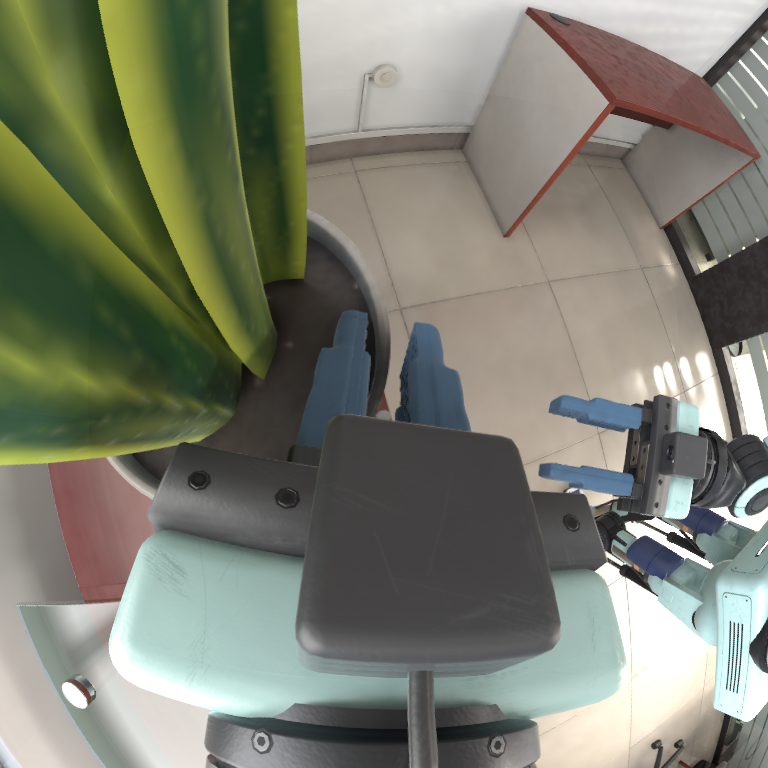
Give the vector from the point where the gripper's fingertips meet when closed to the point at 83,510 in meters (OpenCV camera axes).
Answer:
(-0.254, 0.123, 0.078)

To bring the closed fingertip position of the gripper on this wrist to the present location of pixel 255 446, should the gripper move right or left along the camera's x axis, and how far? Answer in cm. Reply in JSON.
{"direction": "left", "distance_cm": 5.5}

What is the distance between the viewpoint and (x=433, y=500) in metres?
0.047

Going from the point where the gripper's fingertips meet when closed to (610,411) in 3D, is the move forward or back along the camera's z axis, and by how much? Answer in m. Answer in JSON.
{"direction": "forward", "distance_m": 0.096}

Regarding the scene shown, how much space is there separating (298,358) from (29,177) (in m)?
0.136

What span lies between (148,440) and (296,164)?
9.2cm

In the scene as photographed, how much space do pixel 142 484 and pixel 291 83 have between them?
5.92 inches

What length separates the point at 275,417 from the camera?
155mm

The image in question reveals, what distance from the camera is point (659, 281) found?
4.673ft

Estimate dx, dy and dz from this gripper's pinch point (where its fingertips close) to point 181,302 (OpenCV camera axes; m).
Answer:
(-0.049, -0.003, -0.078)

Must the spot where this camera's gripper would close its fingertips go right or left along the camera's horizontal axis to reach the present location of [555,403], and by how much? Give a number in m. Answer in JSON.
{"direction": "right", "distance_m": 0.133}

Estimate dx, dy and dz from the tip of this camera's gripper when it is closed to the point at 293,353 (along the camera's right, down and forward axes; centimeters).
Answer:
(-4.0, 0.3, 0.3)

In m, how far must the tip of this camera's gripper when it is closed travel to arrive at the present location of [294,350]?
0.039

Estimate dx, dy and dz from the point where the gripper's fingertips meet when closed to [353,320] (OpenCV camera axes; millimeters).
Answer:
(-12, -7, -18)

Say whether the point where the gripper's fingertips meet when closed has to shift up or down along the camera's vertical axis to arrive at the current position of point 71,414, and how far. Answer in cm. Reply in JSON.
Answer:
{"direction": "down", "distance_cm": 2.1}

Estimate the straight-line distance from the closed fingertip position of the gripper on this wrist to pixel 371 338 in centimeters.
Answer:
1.5

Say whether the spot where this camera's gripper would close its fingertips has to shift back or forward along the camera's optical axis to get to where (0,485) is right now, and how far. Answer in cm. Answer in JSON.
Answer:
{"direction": "forward", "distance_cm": 7.7}

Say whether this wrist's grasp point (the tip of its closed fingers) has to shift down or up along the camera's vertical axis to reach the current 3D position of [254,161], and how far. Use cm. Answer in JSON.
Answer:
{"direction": "up", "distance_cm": 4.9}

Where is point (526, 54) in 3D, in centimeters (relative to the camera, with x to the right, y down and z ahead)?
(43.7, -101.1, 78.5)

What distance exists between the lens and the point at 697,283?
1404mm
